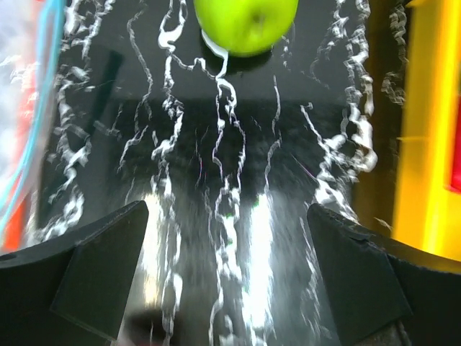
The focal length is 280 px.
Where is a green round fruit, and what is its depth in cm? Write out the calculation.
Location: (245, 27)
Edges: (202, 28), (289, 28)
Apparent size = 289 - 202 = 87 px
True size ≈ 6.8 cm
Distance from the camera = focal length * true size / apparent size = 280 * 6.8 / 87 = 21.9 cm
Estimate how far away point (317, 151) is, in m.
0.275
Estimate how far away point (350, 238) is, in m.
0.101
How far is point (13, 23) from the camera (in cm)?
23.4
